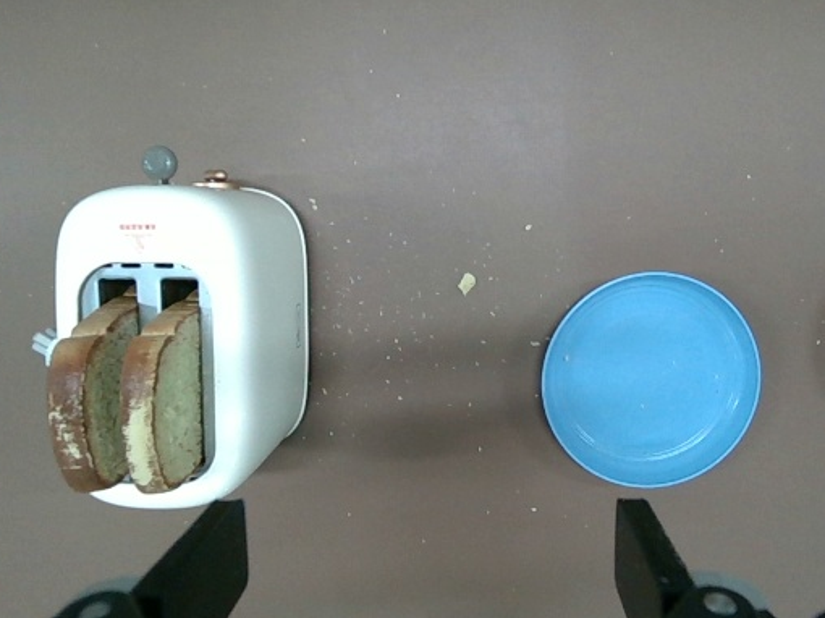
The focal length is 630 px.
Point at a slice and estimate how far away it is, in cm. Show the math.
Location: (84, 369)
Edges: (82, 491), (95, 312)
Size in the image = √((95 − 82)² + (491 − 312)²) = 179 px
True size ≈ 10.6 cm
Depth = focal length × true size ÷ size in the image = 630 × 10.6 ÷ 179 = 37.3 cm
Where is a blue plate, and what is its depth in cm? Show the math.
Location: (652, 377)
Edges: (542, 379), (759, 379)
Size in the image = 759 − 542 = 217 px
True size ≈ 19.6 cm
Depth = focal length × true size ÷ size in the image = 630 × 19.6 ÷ 217 = 56.9 cm
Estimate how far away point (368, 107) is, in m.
0.557
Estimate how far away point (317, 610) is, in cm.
60.3
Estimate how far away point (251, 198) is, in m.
0.495
